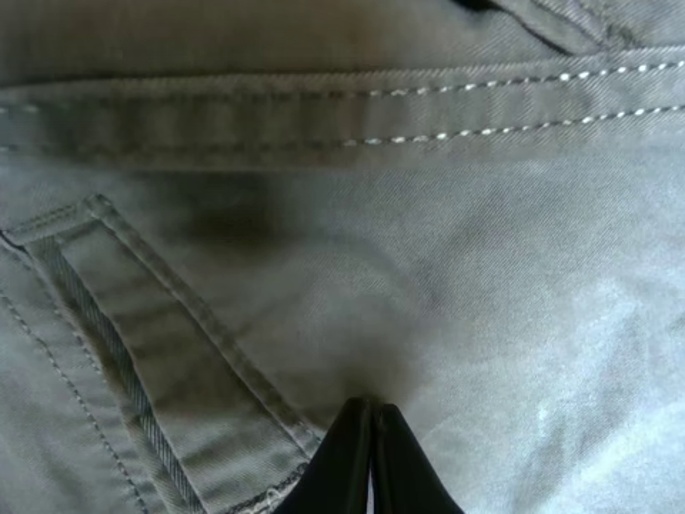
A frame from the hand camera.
Give the depth of the surface at [119, 386] relative to the camera.
a: 14.1cm
b: 9.4cm
-> b: 9.4cm
Work out how far the surface at [104, 354] is from the surface at [277, 212].
a: 1.0cm
b: 0.5cm
c: 2.1cm
d: 4.4cm
-> d: 4.4cm
Estimate depth: the surface at [287, 214].
a: 4.5cm
b: 2.3cm
c: 1.2cm
d: 8.7cm
-> d: 8.7cm
how far apart the surface at [478, 420] and the surface at [29, 419]
a: 3.2cm
b: 5.5cm
c: 9.3cm
d: 1.9cm
-> c: 9.3cm
